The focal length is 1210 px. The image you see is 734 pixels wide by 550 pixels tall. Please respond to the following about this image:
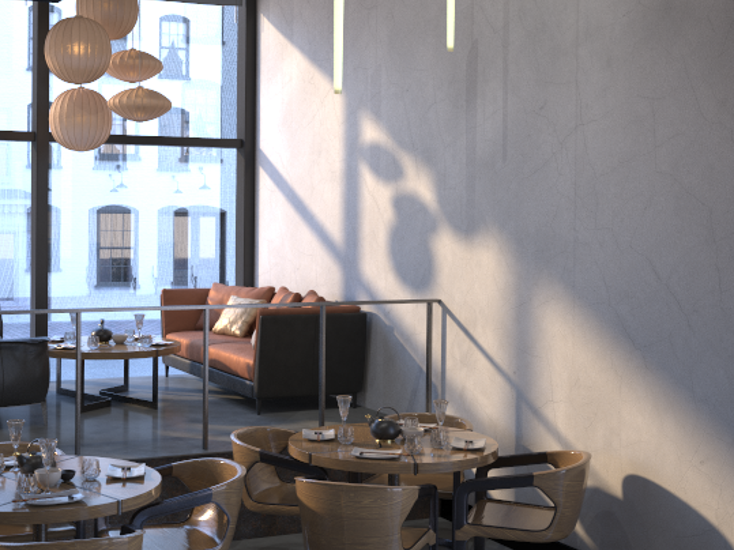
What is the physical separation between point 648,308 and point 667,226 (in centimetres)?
43

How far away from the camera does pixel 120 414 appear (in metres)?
8.29

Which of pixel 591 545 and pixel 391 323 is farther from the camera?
pixel 391 323

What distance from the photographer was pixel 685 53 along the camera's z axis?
19.0 ft

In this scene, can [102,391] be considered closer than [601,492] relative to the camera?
No

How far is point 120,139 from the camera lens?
1002cm

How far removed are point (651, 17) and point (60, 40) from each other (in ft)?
13.7

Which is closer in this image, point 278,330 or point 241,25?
point 278,330

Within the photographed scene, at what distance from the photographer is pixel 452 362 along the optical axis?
303 inches

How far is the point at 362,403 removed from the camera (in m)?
8.81

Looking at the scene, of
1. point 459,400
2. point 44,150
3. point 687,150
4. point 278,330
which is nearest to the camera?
point 687,150

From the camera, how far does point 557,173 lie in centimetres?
671

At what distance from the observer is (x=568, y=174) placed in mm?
6622

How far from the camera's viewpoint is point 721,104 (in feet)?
18.4

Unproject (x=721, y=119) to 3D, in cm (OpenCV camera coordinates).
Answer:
(163, -72, 561)

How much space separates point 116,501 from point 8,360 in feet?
9.45

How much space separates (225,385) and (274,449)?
2.10 metres

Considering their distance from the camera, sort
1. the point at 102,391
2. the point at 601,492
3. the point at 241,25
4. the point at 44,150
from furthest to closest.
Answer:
the point at 241,25 → the point at 44,150 → the point at 102,391 → the point at 601,492

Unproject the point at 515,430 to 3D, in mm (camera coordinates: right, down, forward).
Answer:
(860, 905, 7114)

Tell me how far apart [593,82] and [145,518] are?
3215mm

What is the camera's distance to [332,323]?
27.8 ft

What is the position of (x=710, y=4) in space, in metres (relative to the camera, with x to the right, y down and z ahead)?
(1.60, -1.26, 5.65)

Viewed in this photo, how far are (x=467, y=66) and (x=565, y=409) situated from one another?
2231 millimetres
